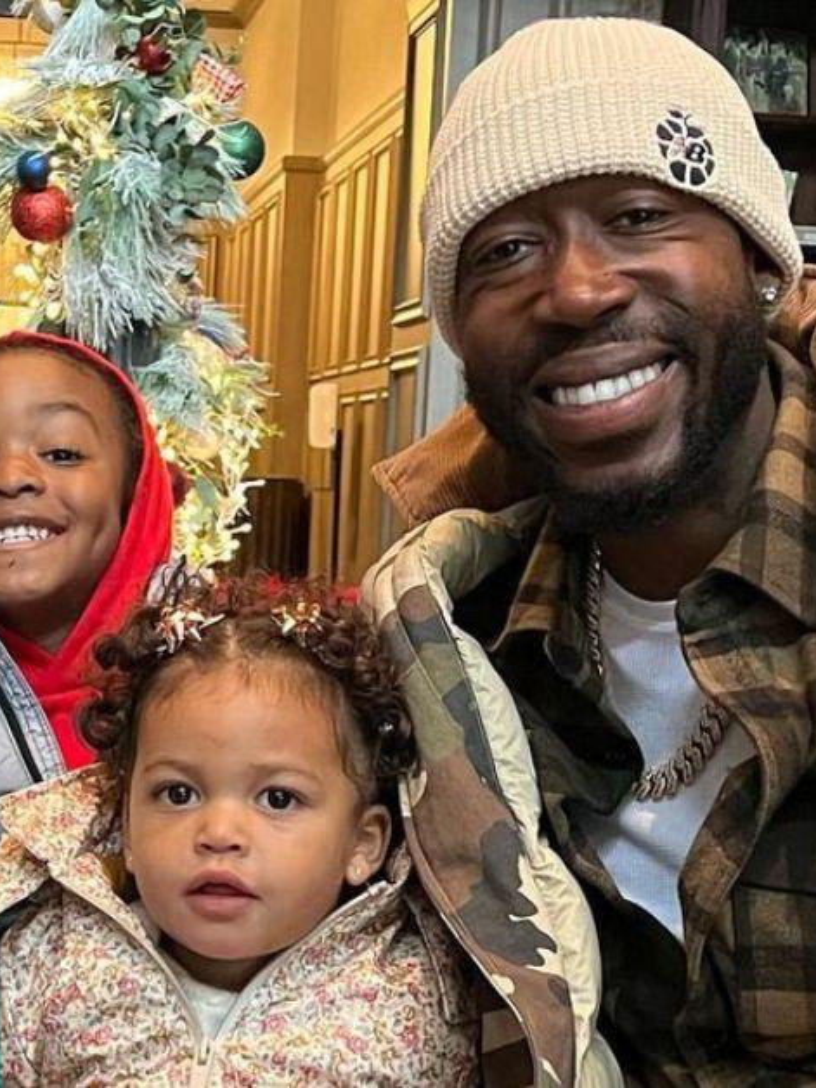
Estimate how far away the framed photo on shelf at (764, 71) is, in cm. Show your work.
Edge pixels: (720, 57), (809, 57)
Physical span: about 24.4 cm
Span in the image = 809 - 720 = 89 px
Focal length: about 1700 px
Distance from the camera = focal length * physical span / span in the image = 1700 * 24.4 / 89 = 466.1 cm
